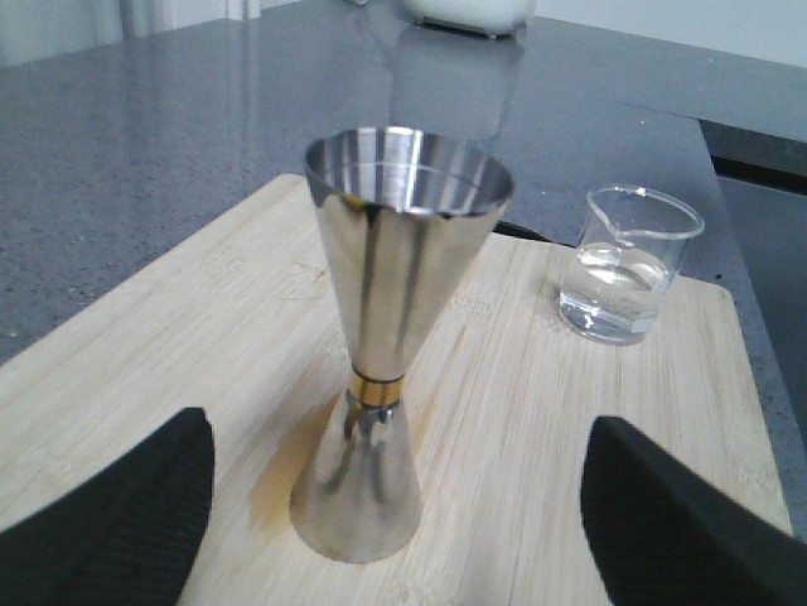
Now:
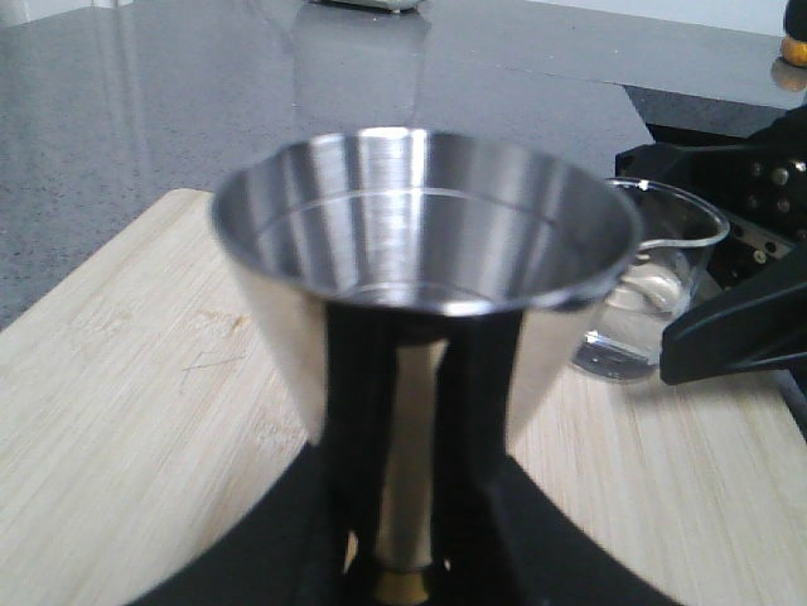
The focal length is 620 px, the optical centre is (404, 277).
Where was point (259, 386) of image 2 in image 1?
[333, 317]
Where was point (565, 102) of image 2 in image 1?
[637, 131]
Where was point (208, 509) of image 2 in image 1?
[291, 386]
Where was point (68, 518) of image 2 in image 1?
[199, 376]
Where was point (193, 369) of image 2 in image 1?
[287, 300]
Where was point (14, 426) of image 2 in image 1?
[165, 318]
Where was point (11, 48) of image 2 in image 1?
[160, 50]
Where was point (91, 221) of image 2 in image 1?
[218, 193]
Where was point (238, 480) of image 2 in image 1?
[313, 372]
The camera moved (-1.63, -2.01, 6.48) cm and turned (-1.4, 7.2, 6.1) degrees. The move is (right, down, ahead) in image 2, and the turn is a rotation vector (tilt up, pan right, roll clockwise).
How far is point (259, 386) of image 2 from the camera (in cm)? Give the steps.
Match in image 1: (333, 317)
Lens distortion: small
Corrected for the turn = (333, 317) rotated by (1.4, -7.2, -6.1) degrees = (257, 314)
Disparity in y = 314 - 386 = -72 px
Pixels from centre = 314 - 277 = 37 px
Depth = (focal length · move down - pixels from centre · move ahead) / disparity = (620 · (-2.01) - 37 · 6.48) / (-72) = (-1246.2 - 239.76) / (-72) = -1485.96 / (-72) = 20.6 cm
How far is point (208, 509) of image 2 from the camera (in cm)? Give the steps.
Match in image 1: (291, 386)
Lens distortion: small
Corrected for the turn = (291, 386) rotated by (1.4, -7.2, -6.1) degrees = (221, 389)
Disparity in y = 389 - 509 = -120 px
Pixels from centre = 389 - 277 = 112 px
Depth = (focal length · move down - pixels from centre · move ahead) / disparity = (620 · (-2.01) - 112 · 6.48) / (-120) = (-1246.2 - 725.76) / (-120) = -1971.96 / (-120) = 16.4 cm
